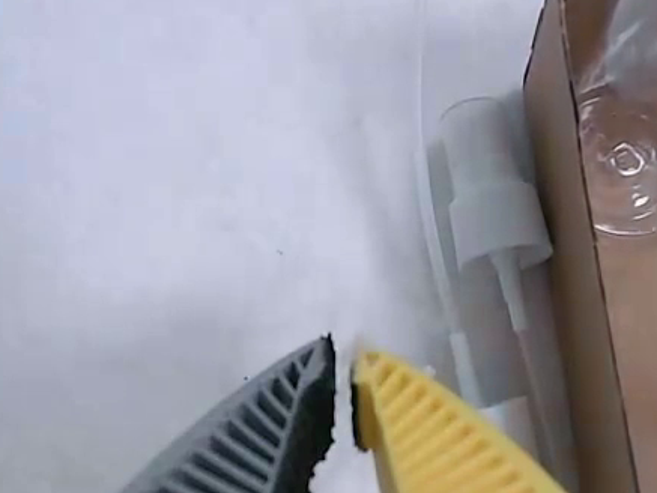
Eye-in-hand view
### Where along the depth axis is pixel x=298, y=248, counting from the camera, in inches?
7.1 in.

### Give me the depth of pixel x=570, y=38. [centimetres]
15.9 cm.

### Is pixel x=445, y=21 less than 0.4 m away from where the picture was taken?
Yep.

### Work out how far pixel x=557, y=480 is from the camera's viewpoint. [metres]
0.154 m.

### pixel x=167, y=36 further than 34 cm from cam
Nope.

